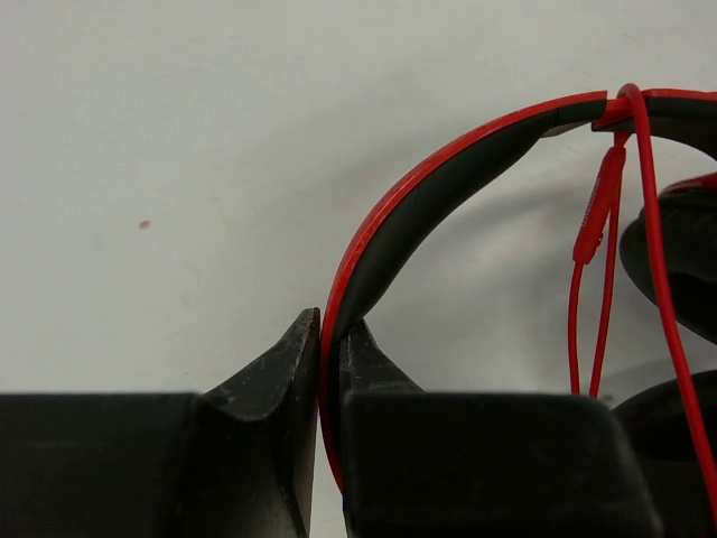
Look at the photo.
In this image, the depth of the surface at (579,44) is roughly 230 mm.
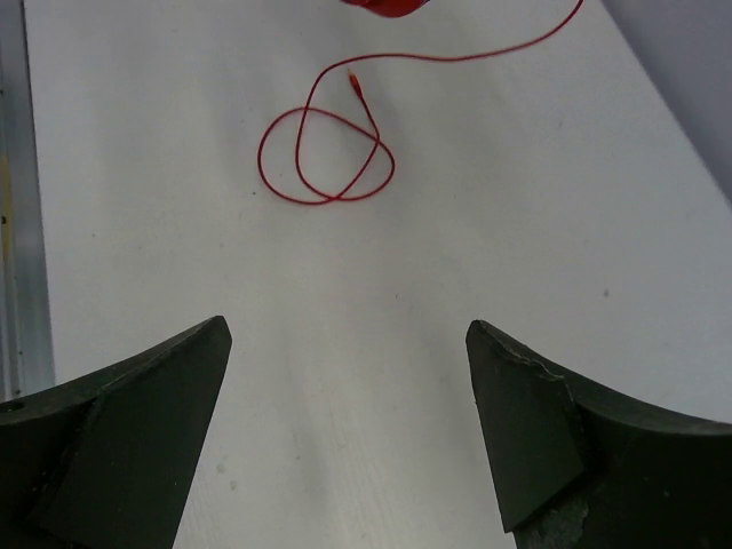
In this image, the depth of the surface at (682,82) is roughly 544 mm.
